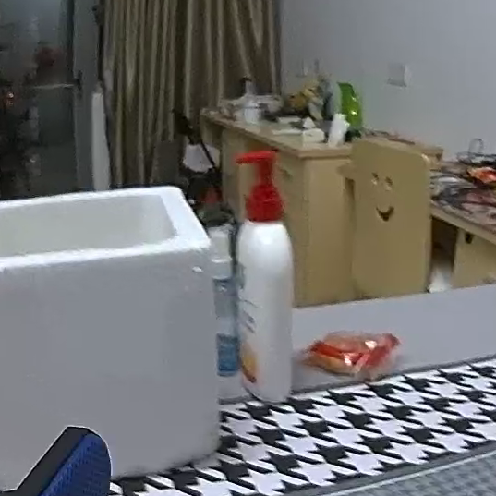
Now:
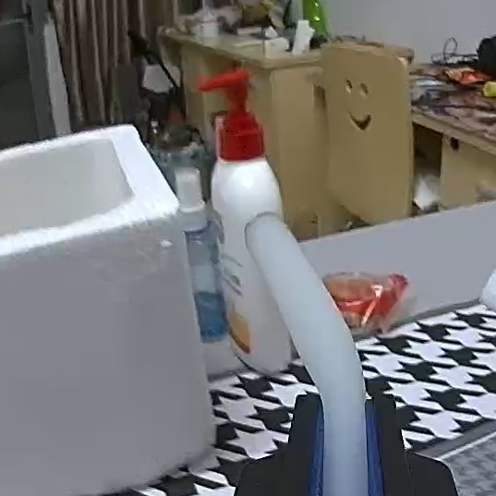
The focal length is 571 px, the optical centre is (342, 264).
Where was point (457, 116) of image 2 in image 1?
[472, 212]
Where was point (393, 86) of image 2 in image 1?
[416, 181]
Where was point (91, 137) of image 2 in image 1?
[140, 192]
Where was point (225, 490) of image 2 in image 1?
[220, 484]
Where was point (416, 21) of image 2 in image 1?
[445, 121]
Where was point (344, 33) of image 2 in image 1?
[378, 129]
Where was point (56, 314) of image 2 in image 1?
[108, 313]
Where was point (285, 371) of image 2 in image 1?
[285, 402]
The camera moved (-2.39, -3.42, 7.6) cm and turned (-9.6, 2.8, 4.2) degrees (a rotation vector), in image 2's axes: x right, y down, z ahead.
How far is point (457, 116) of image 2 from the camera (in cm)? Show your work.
In image 1: (472, 212)
Lens distortion: too large to triangulate
Estimated depth ≈ 105.0 cm
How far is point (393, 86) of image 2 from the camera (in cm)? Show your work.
In image 1: (416, 181)
Lens distortion: too large to triangulate
Estimated depth ≈ 110.5 cm
